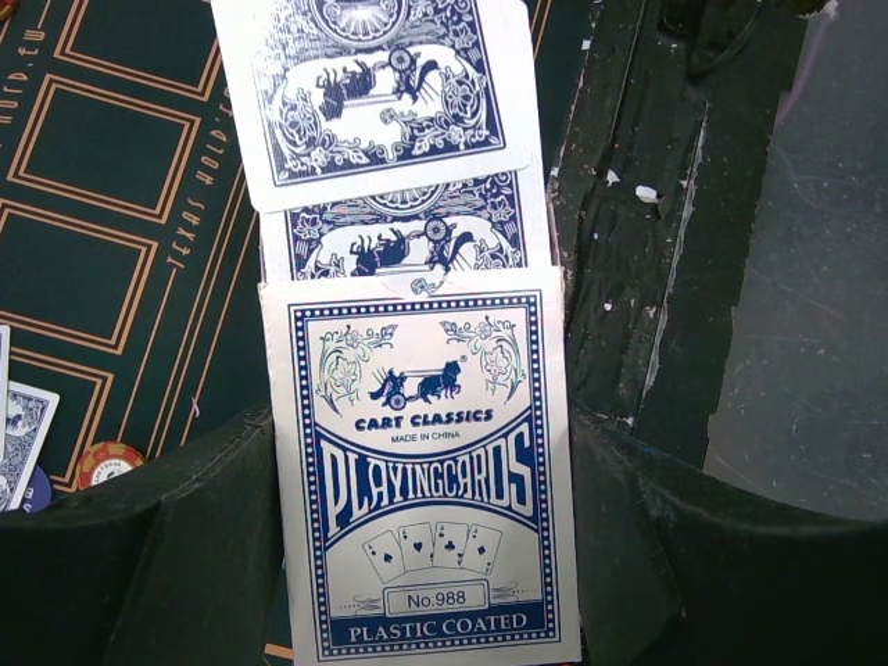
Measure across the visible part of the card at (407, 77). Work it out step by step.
Real size ≈ 6.3 cm
Edges: (234, 108), (511, 60)
Size in pixels = √((511 - 234)² + (108 - 60)²) = 281 px
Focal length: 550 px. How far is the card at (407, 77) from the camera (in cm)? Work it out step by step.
Depth = focal length × real size / size in pixels = 550 × 6.3 / 281 = 12.3 cm
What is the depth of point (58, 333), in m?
0.353
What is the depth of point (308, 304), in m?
0.116
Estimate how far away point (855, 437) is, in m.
0.400
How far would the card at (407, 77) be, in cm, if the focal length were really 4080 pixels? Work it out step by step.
Depth = focal length × real size / size in pixels = 4080 × 6.3 / 281 = 91.5 cm
